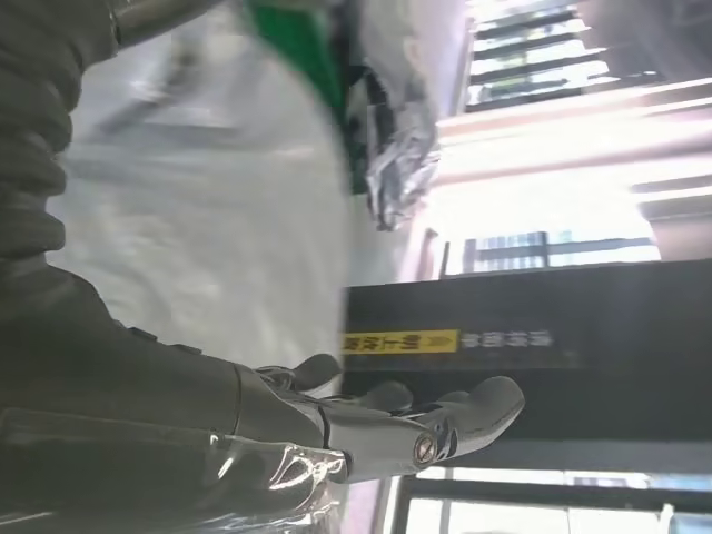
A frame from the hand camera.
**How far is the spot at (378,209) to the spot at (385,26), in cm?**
19.5 centimetres

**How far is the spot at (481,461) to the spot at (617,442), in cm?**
8.0 centimetres

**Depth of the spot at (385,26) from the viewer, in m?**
0.507 metres

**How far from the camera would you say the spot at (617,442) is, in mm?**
253 millimetres

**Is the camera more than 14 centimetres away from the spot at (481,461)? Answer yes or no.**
Yes

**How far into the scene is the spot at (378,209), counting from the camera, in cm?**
50.5 centimetres

